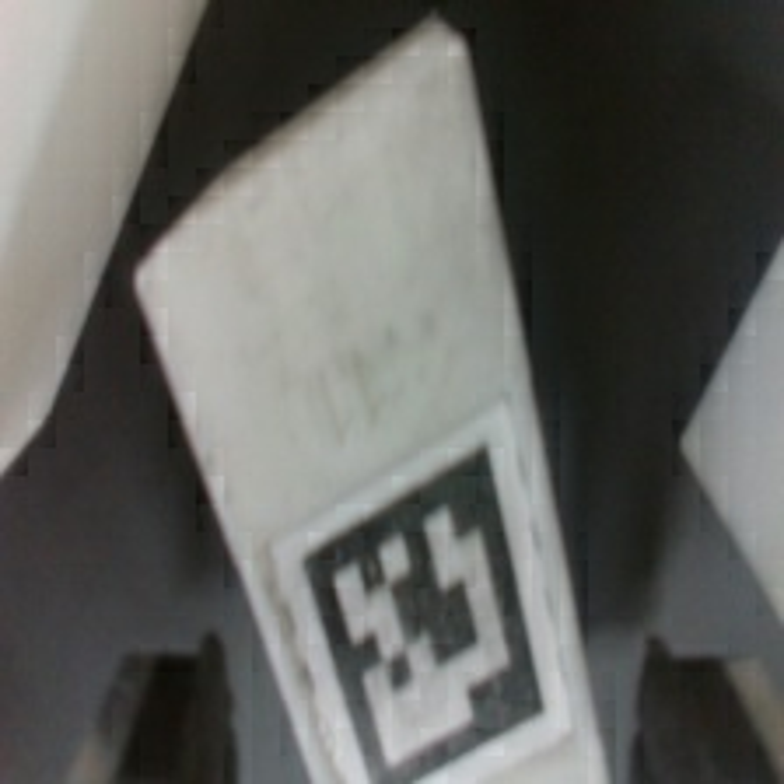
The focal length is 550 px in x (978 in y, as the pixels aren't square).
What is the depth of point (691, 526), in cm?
9.2
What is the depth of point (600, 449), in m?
0.088
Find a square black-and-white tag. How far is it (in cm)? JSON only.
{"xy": [428, 652], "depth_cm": 5.8}
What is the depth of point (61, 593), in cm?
9.1
